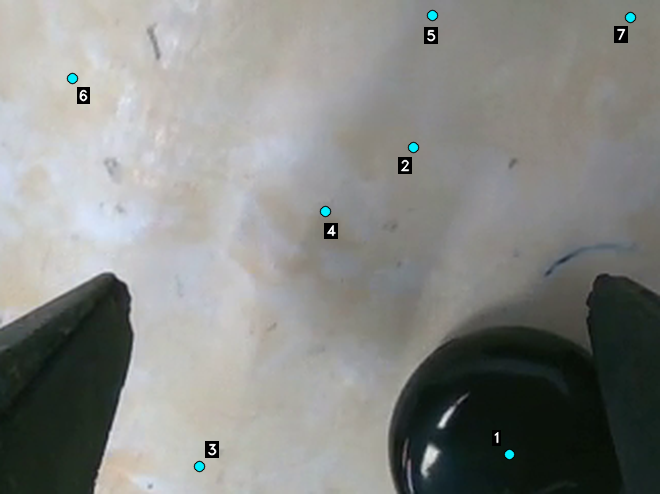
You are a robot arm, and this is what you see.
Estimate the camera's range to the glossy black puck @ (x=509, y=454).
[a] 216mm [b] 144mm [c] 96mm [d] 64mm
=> [b]
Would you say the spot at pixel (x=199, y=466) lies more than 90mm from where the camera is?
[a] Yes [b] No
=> [a]
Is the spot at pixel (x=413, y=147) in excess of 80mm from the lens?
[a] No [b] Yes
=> [b]
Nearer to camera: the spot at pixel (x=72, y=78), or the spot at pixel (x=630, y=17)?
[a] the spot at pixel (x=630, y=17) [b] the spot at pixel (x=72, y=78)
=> [a]
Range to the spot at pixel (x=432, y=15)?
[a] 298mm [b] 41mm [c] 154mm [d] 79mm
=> [c]
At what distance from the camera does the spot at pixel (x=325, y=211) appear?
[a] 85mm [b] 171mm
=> [b]
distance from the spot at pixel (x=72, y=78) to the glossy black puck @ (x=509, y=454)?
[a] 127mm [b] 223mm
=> [a]
